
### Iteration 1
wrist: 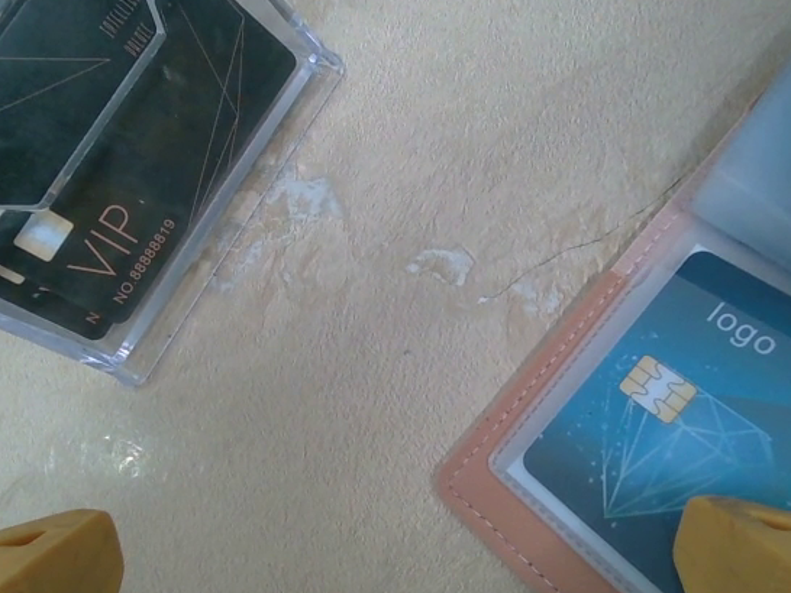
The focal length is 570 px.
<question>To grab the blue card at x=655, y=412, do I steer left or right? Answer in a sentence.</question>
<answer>To center on the blue card at x=655, y=412, the arm must translate right.</answer>

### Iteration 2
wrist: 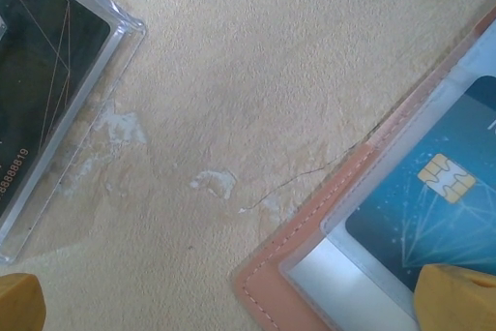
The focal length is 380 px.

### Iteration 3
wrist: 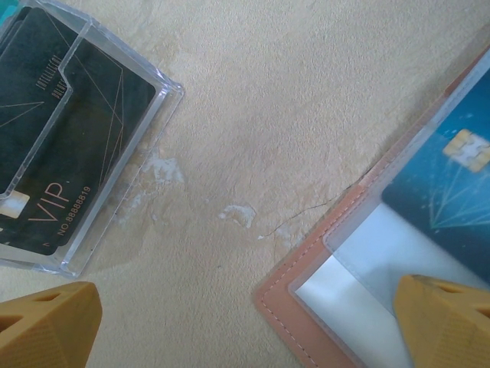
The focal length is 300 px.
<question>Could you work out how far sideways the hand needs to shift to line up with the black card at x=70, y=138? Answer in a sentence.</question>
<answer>With respect to the gripper tips, the lateral displacement of the black card at x=70, y=138 is 7.4 cm to the left.</answer>
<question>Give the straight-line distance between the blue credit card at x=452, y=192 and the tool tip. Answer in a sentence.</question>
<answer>Right now, the blue credit card at x=452, y=192 is 7.1 cm from the gripper tips.</answer>
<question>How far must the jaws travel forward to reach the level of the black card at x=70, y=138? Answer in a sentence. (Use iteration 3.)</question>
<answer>The gripper's remaining advance to be level with the black card at x=70, y=138 is 5.0 cm.</answer>
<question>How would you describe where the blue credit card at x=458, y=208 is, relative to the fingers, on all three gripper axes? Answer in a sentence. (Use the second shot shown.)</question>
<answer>The fingertips will meet the blue credit card at x=458, y=208 after a gripper-frame move of 5.8 cm to the right, 1.8 cm up and 0.8 cm forward.</answer>
